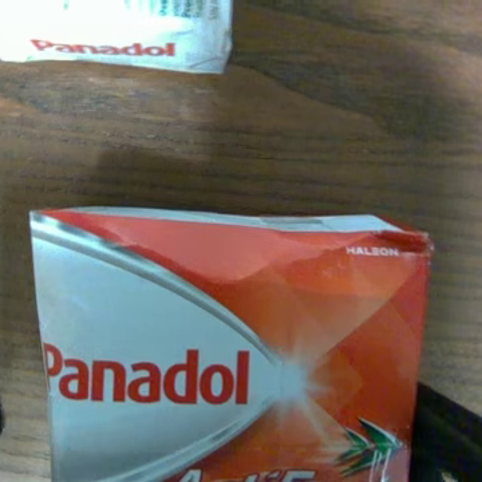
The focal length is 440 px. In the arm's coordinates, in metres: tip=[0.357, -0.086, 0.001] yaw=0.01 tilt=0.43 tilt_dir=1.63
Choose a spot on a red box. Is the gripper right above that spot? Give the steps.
Red box: at (228, 350)
Where the gripper would land: (172, 395)
Error right in the image ≈ 0.010 m
Error up in the image ≈ 0.017 m
Image right, in the arm's axes = (cos(yaw), sin(yaw)) = (cos(0.01), sin(0.01)) = (1.000, 0.010)
Image up, in the arm's axes = (-sin(yaw), cos(yaw)) = (-0.010, 1.000)
Move = error right * image right + error up * image up = 0.010 * (1.000, 0.010) + 0.017 * (-0.010, 1.000) = (0.010, 0.017) m
New position = tip + move = (0.357, -0.086) + (0.010, 0.017) = (0.367, -0.069) m
Length of the move = sqrt(0.010^2 + 0.017^2) = 0.01972 m
Lined up (within 0.02 m)? 0.01972 < 0.02, so yes
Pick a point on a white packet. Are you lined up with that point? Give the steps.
White packet: at (101, 31)
Where the gripper would land: (172, 395)
Error right in the image ≈ -0.013 m
Error up in the image ≈ 0.072 m
Image right, in the arm's axes = (cos(yaw), sin(yaw)) = (cos(0.01), sin(0.01)) = (1.000, 0.010)
Image up, in the arm's axes = (-sin(yaw), cos(yaw)) = (-0.010, 1.000)
Move = error right * image right + error up * image up = -0.013 * (1.000, 0.010) + 0.072 * (-0.010, 1.000) = (-0.014, 0.072) m
New position = tip + move = (0.357, -0.086) + (-0.014, 0.072) = (0.343, -0.014) m
Length of the move = sqrt((-0.014)^2 + 0.072^2) = 0.073 m
Lined up (within 0.02 m)? 0.073 >= 0.02, so no
